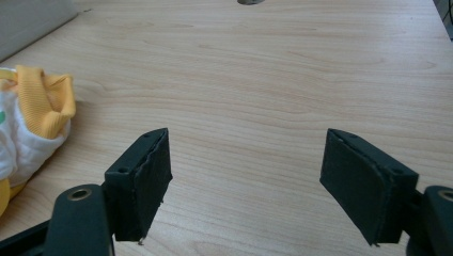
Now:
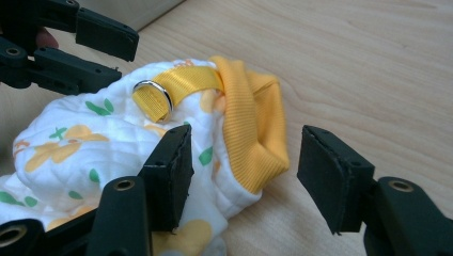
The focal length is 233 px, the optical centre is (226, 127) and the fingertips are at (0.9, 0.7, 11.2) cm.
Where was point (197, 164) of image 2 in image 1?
out of view
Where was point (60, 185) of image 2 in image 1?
out of view
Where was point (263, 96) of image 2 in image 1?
[60, 86]
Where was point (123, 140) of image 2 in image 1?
out of view
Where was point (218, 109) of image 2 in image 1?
[12, 92]
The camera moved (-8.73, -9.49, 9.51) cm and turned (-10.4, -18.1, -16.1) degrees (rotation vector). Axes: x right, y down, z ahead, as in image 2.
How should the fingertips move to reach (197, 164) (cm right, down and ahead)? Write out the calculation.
In image 1: out of view, so can't triangulate
Estimated depth ~ 11.3 cm
Right of the camera = (x - centre x) * depth / focal length = (197 - 226) * 11.3 / 233 = -1.4 cm
Down from the camera = (y - centre y) * depth / focal length = (164 - 127) * 11.3 / 233 = 1.8 cm
From the fingertips = (right, down, depth) - fingertips = (-1.4, 1.8, 11.3) - (0.9, 0.7, 11.2) = (-2.3, 1.1, 0.1) cm
Between the fingers? maybe
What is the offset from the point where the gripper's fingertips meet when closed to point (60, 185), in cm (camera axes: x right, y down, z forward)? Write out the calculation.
In image 1: out of view, so can't triangulate
Estimated depth ~ 8.2 cm
Right of the camera = (x - centre x) * depth / focal length = (60 - 226) * 8.2 / 233 = -5.8 cm
Down from the camera = (y - centre y) * depth / focal length = (185 - 127) * 8.2 / 233 = 2.0 cm
From the fingertips = (right, down, depth) - fingertips = (-5.8, 2.0, 8.2) - (0.9, 0.7, 11.2) = (-6.7, 1.3, -3.0) cm
Between the fingers? no
